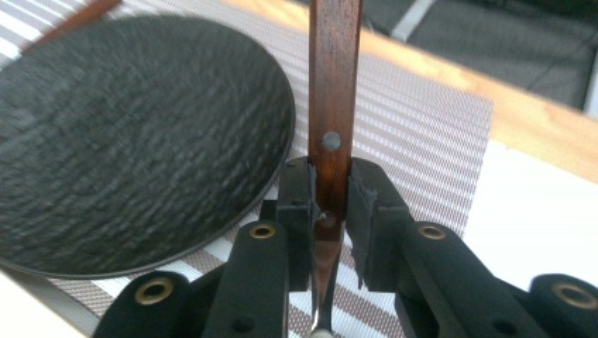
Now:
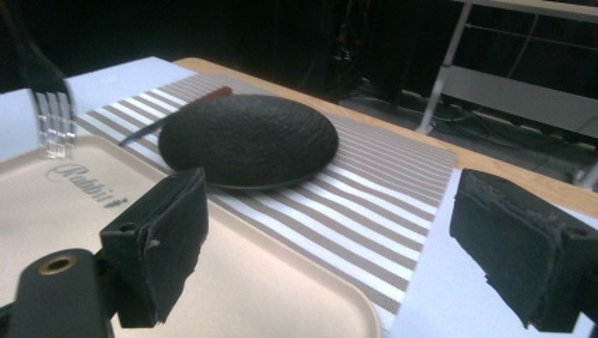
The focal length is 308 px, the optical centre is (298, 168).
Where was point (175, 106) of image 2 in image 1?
[17, 44]
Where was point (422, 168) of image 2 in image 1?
[437, 149]
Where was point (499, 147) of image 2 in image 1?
[518, 13]
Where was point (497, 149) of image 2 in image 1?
[514, 18]
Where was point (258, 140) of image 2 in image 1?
[158, 120]
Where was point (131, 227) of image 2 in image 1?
on the gripper
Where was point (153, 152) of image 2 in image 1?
out of view
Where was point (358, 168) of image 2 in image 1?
hidden
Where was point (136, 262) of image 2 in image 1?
on the gripper
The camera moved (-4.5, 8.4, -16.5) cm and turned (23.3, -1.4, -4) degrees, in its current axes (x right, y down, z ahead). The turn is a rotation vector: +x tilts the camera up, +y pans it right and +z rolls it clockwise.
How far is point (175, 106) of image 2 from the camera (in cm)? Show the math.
Same point in image 1: (17, 44)
Lens distortion: small
Corrected for the turn = (17, 44) rotated by (-23.3, 1.4, 4) degrees = (57, 160)
Disparity in x = 57 - 175 = -118 px
Pixels from centre = 57 - 298 = -241 px
Depth = (focal length * move right - pixels from centre * move ahead) / disparity = (308 * (-4.5) - (-241) * (-16.5)) / (-118) = (-1386 - 3976.5) / (-118) = -5362.5 / (-118) = 45.4 cm
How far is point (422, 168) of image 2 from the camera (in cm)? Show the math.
Same point in image 1: (437, 149)
Lens distortion: small
Corrected for the turn = (437, 149) rotated by (-23.3, 1.4, 4) degrees = (453, 290)
Disparity in y = 290 - 168 = 122 px
Pixels from centre = 290 - 168 = 122 px
Depth = (focal length * move down - pixels from centre * move ahead) / disparity = (308 * 8.4 - 122 * (-16.5)) / 122 = (2587.2 - (-2013)) / 122 = 4600.2 / 122 = 37.7 cm
